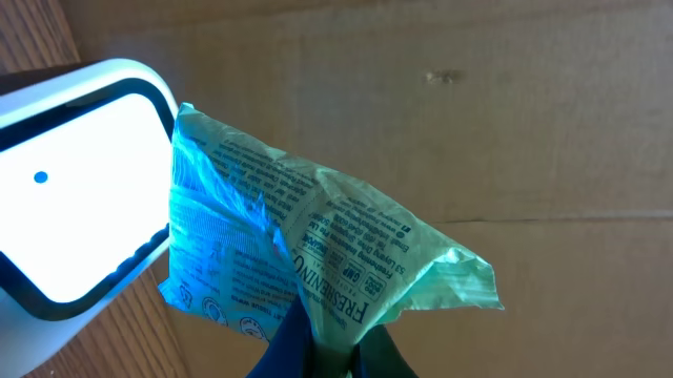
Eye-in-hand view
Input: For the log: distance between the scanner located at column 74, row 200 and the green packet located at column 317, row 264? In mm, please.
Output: about 102 mm
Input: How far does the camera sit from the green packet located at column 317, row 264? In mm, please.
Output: about 79 mm
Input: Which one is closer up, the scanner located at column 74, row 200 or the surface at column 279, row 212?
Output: the surface at column 279, row 212
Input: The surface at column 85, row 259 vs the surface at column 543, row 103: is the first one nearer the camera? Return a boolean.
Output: true
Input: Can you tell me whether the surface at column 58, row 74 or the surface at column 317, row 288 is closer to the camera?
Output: the surface at column 317, row 288
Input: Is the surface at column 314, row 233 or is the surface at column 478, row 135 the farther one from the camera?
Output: the surface at column 478, row 135
